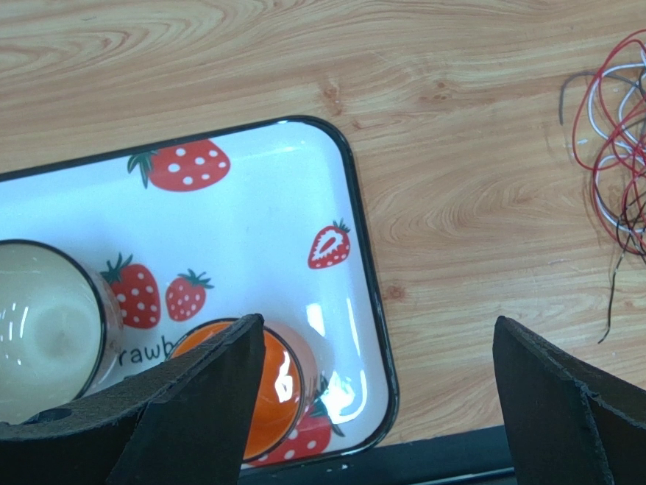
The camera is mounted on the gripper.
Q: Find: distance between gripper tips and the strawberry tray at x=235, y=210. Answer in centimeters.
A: 27.2 cm
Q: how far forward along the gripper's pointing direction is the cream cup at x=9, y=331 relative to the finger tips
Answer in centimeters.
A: 10.6 cm
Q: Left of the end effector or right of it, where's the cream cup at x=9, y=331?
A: left
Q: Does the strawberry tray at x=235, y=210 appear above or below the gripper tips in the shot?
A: above
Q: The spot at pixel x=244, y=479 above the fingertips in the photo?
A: no
